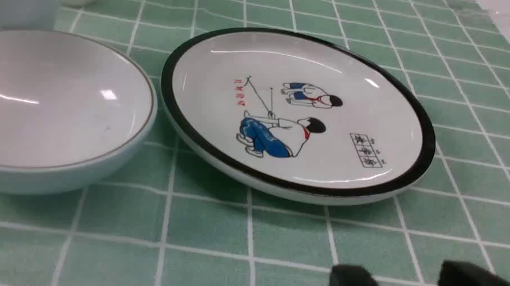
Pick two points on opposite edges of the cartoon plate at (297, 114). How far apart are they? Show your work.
Real size: about 17.3 cm
Edge pixels: (161, 76), (433, 158)
Apparent size = sqrt((433 - 161)^2 + (158 - 76)^2) = 284 px
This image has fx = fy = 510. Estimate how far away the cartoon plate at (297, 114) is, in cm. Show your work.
Depth = focal length * real size / apparent size = 510 * 17.3 / 284 = 31.1 cm
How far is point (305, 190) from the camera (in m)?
0.27
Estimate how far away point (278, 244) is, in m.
0.27
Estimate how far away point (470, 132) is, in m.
0.37
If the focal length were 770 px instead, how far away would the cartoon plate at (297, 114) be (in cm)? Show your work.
Depth = focal length * real size / apparent size = 770 * 17.3 / 284 = 46.9 cm
